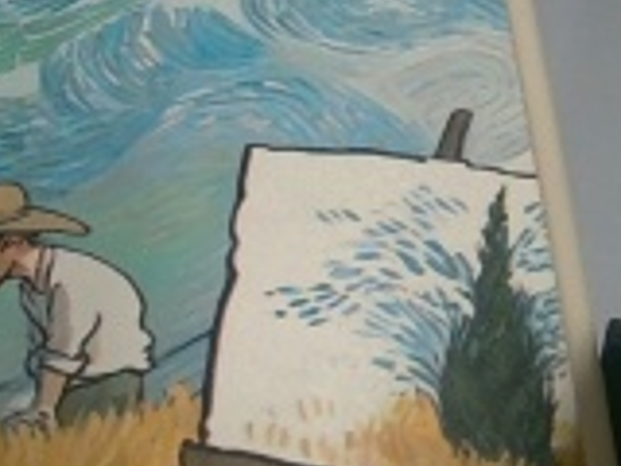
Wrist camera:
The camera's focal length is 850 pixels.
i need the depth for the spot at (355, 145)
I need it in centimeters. 9.3 cm
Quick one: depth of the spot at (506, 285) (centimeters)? 8.9 cm
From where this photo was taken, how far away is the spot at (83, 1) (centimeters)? 9.8 cm
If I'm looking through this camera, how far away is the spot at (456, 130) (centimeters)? 9.6 cm
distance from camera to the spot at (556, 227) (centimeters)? 9.2 cm
